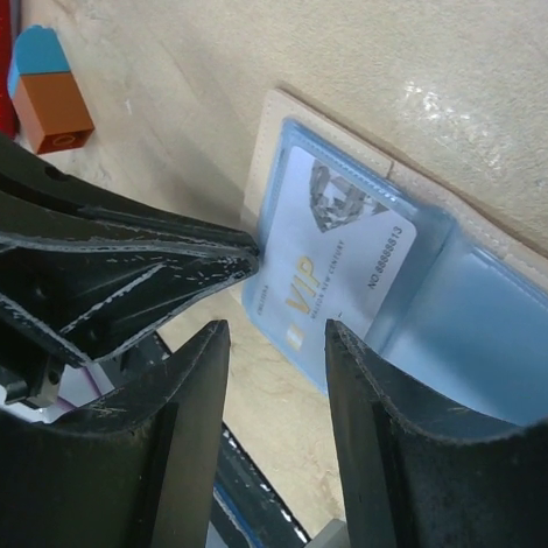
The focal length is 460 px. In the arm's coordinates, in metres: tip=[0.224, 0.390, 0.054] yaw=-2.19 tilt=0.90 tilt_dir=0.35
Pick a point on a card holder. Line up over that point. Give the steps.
Card holder: pixel (371, 255)
Where the gripper would land: (333, 301)
Offset right in the picture ≈ 0.016 m
Offset up in the picture ≈ 0.022 m
Picture right, in the arm's axes = (cos(yaw), sin(yaw)) = (cos(-2.19), sin(-2.19)) = (-0.580, -0.814)
Picture up, in the arm's axes = (-sin(yaw), cos(yaw)) = (0.814, -0.580)
Move = offset right * picture right + offset up * picture up = 0.016 * (-0.580, -0.814) + 0.022 * (0.814, -0.580) = (0.009, -0.026) m
Goal = tip + move = (0.224, 0.390) + (0.009, -0.026) = (0.233, 0.364) m
Distance to move = sqrt(0.009^2 + (-0.026)^2) = 0.028 m
Already lined up (within 0.02 m)? 0.028 >= 0.02, so no
